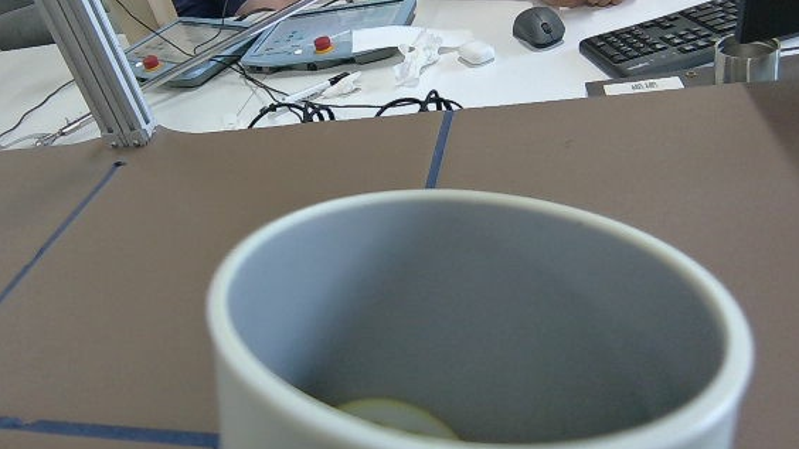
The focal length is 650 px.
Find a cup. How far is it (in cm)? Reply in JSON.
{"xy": [510, 333], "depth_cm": 14.8}
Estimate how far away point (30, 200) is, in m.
0.77
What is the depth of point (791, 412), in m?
0.35
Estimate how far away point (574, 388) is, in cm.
14.0
